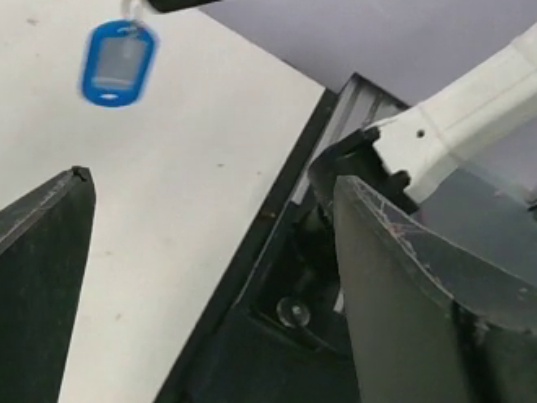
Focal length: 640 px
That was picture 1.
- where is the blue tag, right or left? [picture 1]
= left
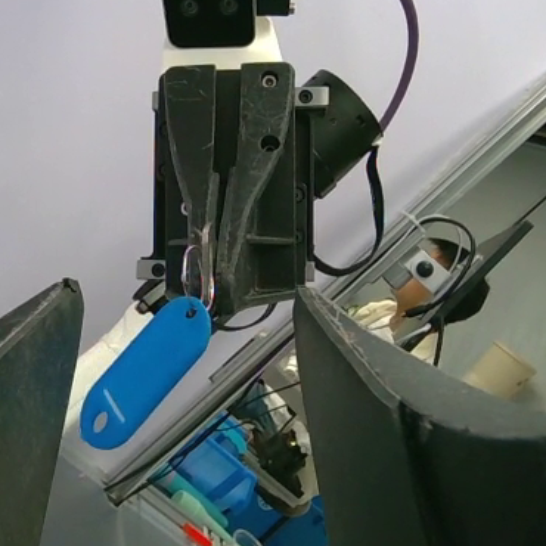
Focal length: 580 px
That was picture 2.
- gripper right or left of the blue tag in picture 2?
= right
